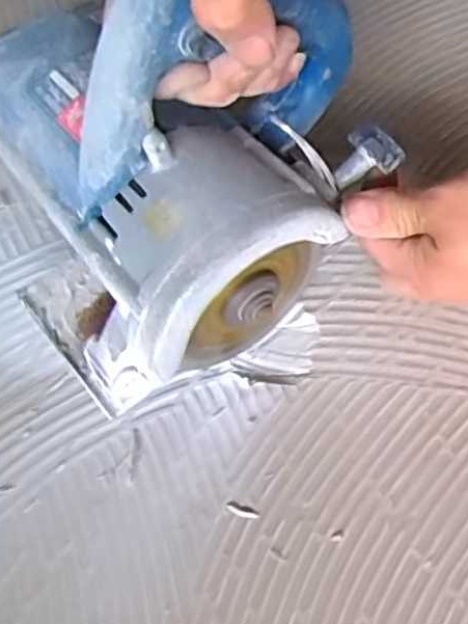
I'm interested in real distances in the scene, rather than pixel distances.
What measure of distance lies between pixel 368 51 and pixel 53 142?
0.238 metres

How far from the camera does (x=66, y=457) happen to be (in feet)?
1.244

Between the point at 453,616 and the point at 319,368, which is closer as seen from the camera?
the point at 453,616

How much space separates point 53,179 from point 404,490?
0.236 metres

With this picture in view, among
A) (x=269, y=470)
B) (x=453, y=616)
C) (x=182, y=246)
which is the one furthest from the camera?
(x=269, y=470)

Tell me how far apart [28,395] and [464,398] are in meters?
0.243

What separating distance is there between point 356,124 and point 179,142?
17.2 centimetres

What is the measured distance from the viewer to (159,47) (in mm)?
265

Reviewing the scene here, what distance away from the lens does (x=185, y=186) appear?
0.985 ft

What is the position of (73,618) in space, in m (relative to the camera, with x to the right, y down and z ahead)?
(-0.079, 0.152, 0.348)

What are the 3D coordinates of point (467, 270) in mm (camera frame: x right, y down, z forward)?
(106, -19, 294)

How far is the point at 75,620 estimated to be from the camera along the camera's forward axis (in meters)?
0.347

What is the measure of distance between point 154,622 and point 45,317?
166 mm

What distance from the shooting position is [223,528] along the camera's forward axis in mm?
353

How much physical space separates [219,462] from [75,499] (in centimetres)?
7.8

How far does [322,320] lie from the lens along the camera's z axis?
389 millimetres

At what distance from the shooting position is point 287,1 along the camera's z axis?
0.291 meters

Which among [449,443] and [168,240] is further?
[449,443]

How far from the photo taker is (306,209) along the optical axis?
0.300m

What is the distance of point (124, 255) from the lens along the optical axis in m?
0.305

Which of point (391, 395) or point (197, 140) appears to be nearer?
point (197, 140)

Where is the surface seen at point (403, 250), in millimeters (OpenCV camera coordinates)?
(84, -30, 325)

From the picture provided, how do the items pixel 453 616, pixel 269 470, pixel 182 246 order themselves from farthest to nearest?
pixel 269 470
pixel 453 616
pixel 182 246
